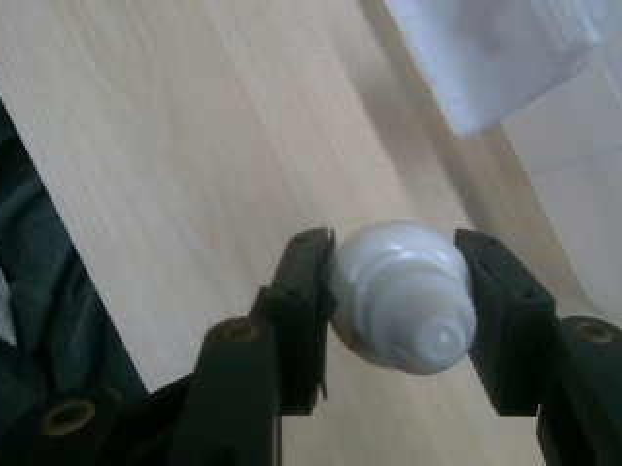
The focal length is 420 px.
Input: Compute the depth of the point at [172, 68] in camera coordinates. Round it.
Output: Approximately 21 centimetres.
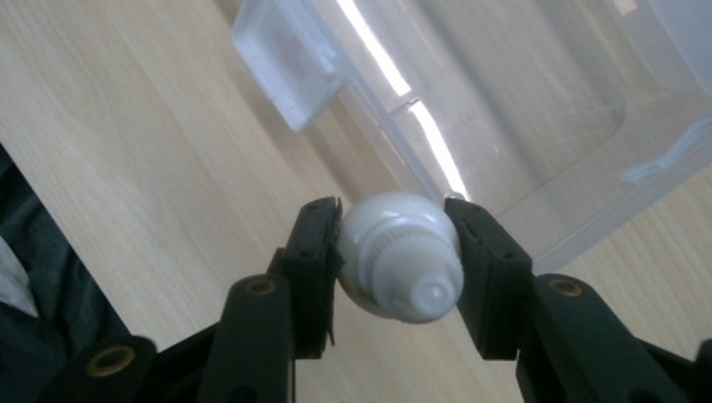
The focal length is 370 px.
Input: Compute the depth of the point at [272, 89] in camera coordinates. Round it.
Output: Approximately 20 centimetres.
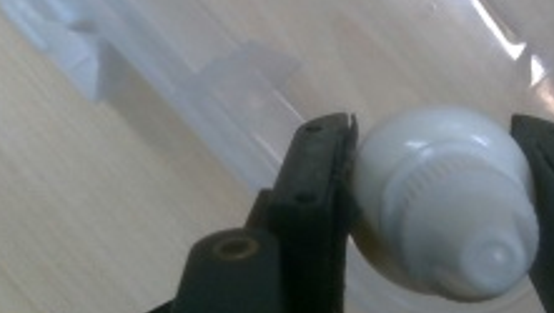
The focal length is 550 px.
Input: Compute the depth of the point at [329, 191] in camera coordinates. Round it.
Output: Approximately 8 centimetres.
